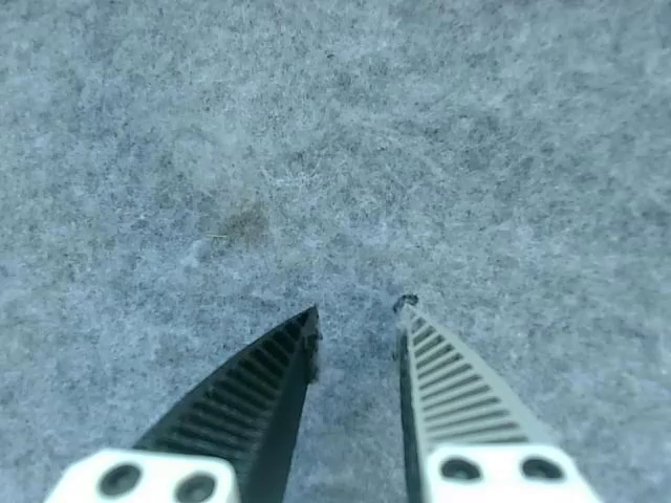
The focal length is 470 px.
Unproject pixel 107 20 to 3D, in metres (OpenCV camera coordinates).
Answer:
(-0.074, -0.075, 0.155)

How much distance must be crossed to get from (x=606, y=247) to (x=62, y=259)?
0.159 metres

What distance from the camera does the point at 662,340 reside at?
0.381 feet

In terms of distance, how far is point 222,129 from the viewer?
14.4 centimetres

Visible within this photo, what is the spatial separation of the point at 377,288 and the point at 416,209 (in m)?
0.025

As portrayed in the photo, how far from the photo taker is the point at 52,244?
153mm

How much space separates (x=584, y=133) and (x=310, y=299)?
0.085m

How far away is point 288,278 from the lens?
13.6 centimetres

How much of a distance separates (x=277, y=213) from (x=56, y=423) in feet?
0.314

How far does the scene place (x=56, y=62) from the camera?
0.519 feet

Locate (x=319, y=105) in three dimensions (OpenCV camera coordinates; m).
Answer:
(-0.005, -0.042, 0.138)

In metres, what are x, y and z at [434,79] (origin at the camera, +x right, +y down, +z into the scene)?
(0.028, -0.047, 0.132)

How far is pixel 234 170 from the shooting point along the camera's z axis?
142 mm

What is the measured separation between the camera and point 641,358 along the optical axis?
0.384ft

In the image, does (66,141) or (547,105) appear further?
(66,141)

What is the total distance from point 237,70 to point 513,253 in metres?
0.096

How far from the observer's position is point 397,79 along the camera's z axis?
0.441ft

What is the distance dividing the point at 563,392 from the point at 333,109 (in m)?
0.098

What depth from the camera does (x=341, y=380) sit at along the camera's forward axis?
132 millimetres

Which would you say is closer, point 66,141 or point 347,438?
point 347,438

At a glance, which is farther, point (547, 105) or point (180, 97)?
point (180, 97)
